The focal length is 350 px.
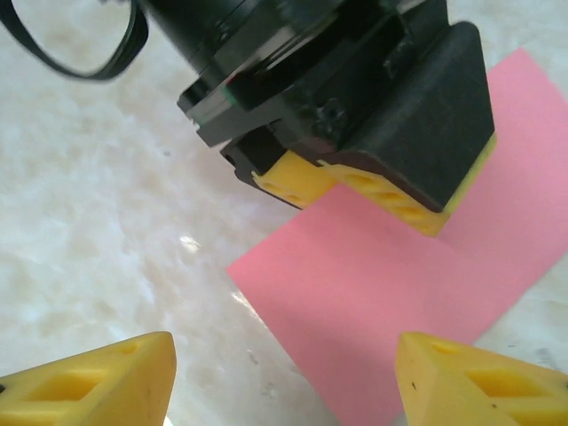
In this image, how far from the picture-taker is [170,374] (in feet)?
0.299

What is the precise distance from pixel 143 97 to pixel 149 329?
162 mm

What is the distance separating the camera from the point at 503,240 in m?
0.181

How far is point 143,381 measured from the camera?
0.075 m

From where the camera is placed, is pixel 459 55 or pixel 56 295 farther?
pixel 56 295

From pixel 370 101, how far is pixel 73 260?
0.185 meters

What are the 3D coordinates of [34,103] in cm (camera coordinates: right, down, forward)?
(-18.4, -8.3, 25.3)

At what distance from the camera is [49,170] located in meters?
0.226

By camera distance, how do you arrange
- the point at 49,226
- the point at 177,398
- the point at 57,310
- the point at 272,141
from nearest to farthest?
1. the point at 272,141
2. the point at 177,398
3. the point at 57,310
4. the point at 49,226

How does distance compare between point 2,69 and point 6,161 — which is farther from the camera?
point 2,69

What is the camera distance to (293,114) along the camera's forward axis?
88 millimetres

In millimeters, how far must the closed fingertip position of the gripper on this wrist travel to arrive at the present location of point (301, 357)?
77

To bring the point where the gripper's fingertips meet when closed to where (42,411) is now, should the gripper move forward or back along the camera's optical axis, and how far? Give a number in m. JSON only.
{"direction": "back", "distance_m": 0.036}

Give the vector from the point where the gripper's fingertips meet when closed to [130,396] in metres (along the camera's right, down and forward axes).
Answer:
(-0.031, 0.000, -0.025)

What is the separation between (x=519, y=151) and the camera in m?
0.201

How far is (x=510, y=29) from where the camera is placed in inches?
9.57

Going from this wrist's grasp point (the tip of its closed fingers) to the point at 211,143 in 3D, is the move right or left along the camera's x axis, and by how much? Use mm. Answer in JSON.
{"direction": "left", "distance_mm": 27}

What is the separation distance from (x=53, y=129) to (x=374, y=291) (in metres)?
0.238

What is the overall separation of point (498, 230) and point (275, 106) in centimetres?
15.3

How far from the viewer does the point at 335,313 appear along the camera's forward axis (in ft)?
0.561

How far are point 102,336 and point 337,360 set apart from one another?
119mm

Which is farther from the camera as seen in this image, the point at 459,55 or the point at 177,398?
the point at 177,398

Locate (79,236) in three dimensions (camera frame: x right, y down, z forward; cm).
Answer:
(-12.0, 1.2, 20.3)

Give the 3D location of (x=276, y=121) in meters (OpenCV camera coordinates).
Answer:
(-0.002, -0.026, 0.093)

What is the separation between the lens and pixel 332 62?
8.8cm

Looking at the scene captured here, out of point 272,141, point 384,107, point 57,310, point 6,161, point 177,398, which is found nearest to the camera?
point 384,107

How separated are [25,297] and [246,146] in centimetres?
15.7
